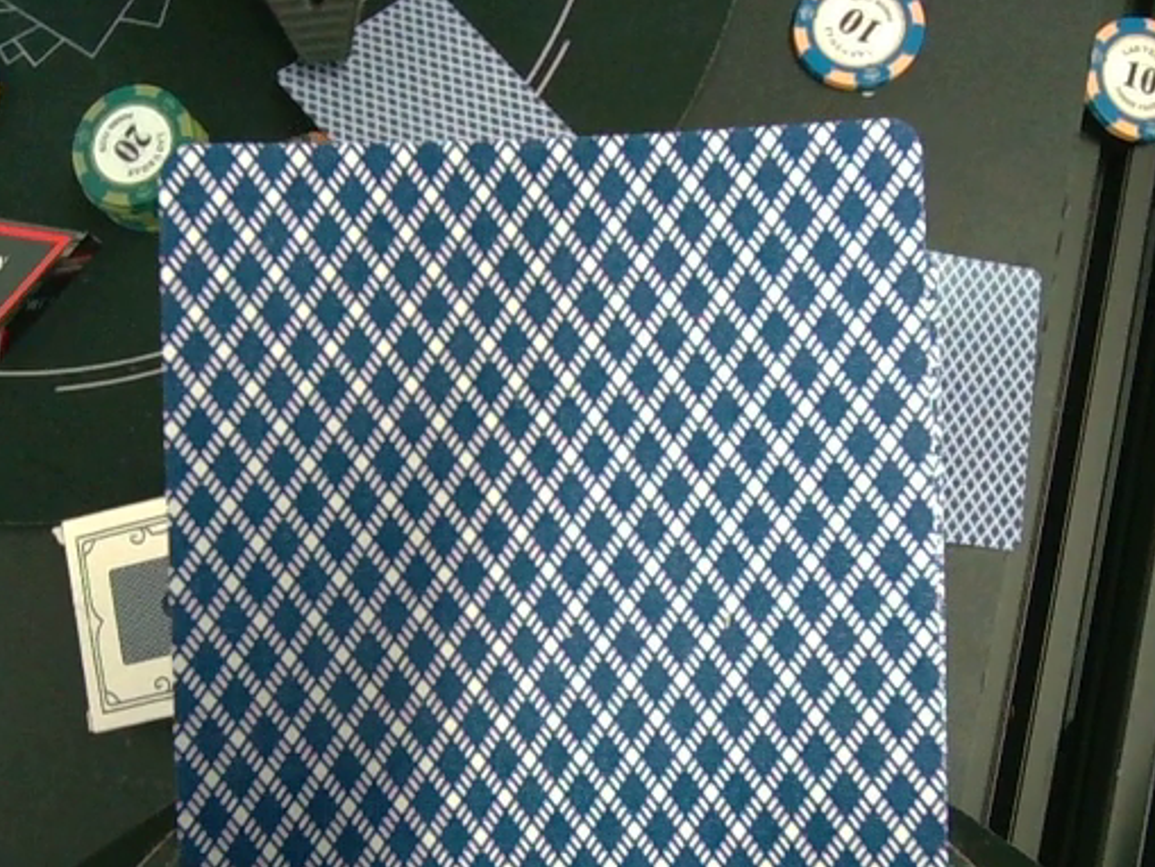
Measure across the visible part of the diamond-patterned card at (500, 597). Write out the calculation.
True size ≈ 6.0 cm
Edge pixels: (174, 607), (940, 585)
Apparent size = √((940 − 174)² + (607 − 585)²) = 766 px
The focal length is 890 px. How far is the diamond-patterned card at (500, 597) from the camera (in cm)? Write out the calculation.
Distance = focal length × true size ÷ apparent size = 890 × 6.0 ÷ 766 = 7.0 cm
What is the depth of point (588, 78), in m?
0.285
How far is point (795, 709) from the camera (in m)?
0.070
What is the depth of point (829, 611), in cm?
7.0
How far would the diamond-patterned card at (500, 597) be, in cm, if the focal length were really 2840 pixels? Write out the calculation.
Distance = focal length × true size ÷ apparent size = 2840 × 6.0 ÷ 766 = 22.2 cm
